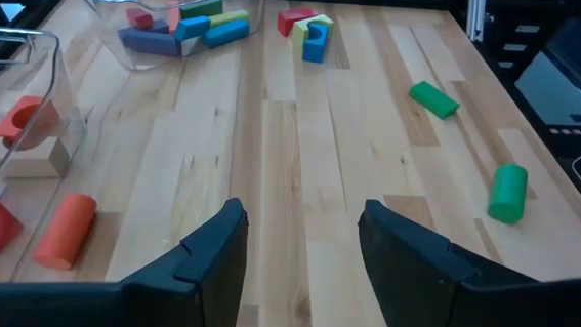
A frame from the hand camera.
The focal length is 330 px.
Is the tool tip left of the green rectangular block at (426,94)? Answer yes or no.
Yes.
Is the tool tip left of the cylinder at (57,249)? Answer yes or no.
No.
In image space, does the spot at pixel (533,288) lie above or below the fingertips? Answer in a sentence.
In the photo, the spot at pixel (533,288) is below the fingertips.
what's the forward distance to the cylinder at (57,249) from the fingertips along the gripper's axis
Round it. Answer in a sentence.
Ignoring sideways offset, the cylinder at (57,249) is ahead of the fingertips along the approach axis by 5 inches.
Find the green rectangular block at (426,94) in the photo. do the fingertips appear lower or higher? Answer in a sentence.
The fingertips are lower in the photo.
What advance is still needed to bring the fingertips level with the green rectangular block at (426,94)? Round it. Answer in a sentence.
Counting only the direction the gripper points, the green rectangular block at (426,94) is ahead of the jaw tips by 14 inches.
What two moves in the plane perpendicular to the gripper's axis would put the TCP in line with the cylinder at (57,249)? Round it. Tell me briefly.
It's 7 inches left and 4 inches down.
